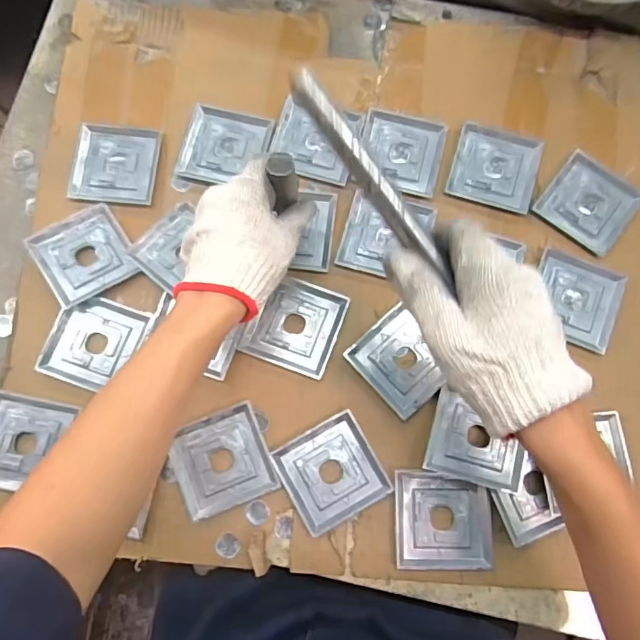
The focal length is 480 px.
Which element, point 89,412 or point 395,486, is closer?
point 89,412

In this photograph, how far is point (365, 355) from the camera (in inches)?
19.04

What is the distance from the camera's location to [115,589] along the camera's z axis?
39.82 inches

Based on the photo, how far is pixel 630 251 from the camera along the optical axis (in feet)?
1.69

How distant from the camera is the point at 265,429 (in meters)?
0.46

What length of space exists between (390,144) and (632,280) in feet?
0.96

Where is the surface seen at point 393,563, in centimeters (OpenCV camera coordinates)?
(6.8, 22.6, 43.1)

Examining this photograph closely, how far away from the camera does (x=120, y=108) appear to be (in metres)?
0.57

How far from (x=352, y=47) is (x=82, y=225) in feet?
1.19

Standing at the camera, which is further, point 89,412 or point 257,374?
point 257,374

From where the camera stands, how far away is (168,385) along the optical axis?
13.39 inches

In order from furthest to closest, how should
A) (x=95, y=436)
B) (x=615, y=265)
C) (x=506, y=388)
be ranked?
(x=615, y=265) > (x=95, y=436) > (x=506, y=388)

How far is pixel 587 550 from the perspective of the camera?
292mm

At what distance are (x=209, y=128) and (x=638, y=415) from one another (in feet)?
1.77

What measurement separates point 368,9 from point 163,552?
63.8cm

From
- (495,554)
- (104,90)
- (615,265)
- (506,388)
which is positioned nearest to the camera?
(506,388)

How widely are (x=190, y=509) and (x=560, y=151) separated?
21.22 inches

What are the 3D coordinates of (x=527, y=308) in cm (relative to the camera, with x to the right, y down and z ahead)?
(12.0, -0.6, 27.9)

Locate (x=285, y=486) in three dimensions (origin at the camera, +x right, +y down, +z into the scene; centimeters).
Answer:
(-3.3, 15.9, 45.0)

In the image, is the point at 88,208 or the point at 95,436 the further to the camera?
the point at 88,208

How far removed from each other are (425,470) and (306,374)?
147mm

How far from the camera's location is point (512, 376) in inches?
10.64

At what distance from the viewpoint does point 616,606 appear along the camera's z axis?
0.29 m
